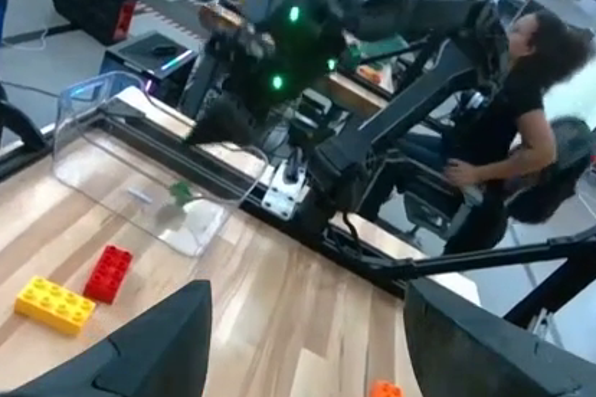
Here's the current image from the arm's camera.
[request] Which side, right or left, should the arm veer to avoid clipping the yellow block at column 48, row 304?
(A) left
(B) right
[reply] (B)
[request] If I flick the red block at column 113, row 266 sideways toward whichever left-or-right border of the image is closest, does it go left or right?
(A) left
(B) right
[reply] (A)
